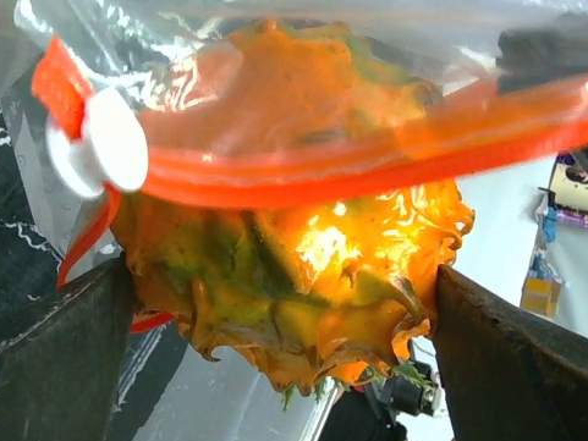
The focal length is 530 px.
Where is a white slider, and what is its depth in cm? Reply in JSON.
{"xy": [99, 159], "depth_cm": 7.7}
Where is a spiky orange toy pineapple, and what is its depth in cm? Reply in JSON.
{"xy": [297, 286], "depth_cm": 10.0}
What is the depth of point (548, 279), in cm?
255.8
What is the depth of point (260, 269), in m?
0.103
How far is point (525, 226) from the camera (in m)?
2.606
